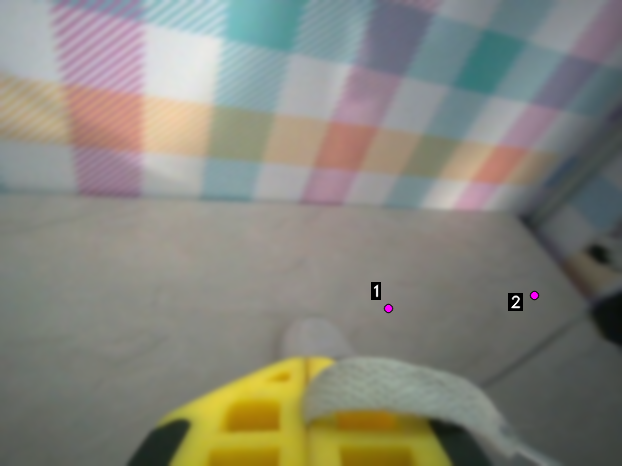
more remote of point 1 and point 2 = point 2
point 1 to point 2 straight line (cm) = 32.8
